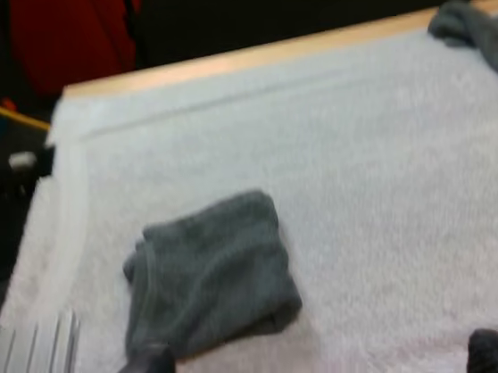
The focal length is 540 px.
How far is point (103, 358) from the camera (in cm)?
43.4
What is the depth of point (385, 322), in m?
0.42
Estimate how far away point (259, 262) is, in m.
0.46
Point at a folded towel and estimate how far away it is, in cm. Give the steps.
Pixel: (211, 276)
Edge pixels: (129, 310), (286, 254)
Apparent span = √((286 − 129)² + (310 − 254)²) = 167 px
Actual span ≈ 13.6 cm
Depth = focal length × actual span / apparent span = 540 × 13.6 / 167 = 44.0 cm
